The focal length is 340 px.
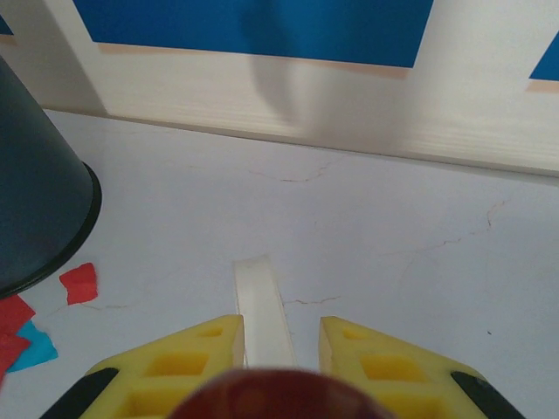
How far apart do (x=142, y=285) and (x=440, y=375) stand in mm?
380

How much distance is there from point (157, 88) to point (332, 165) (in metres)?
0.28

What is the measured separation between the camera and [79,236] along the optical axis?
0.42 meters

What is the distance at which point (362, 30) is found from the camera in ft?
1.24

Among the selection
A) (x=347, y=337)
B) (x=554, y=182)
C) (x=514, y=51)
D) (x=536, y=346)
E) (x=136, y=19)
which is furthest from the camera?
(x=554, y=182)

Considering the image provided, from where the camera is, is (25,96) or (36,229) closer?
(25,96)

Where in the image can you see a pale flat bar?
(259, 301)

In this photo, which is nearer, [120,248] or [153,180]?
[120,248]

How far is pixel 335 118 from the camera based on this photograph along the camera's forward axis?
48.0 cm

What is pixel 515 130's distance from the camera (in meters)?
0.44

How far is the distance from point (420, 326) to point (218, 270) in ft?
0.74

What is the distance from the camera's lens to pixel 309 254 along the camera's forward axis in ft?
1.33

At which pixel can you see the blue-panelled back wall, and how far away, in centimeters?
(263,21), 39.2 centimeters

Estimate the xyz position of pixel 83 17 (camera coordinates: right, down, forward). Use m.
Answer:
(-0.249, -0.245, 0.435)

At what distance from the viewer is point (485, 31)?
0.35m

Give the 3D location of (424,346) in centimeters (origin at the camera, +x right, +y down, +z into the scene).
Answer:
(14.7, 13.8, 34.1)

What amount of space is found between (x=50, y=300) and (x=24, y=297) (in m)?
0.03

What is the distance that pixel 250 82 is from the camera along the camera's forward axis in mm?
462

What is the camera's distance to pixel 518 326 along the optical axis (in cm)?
34.8
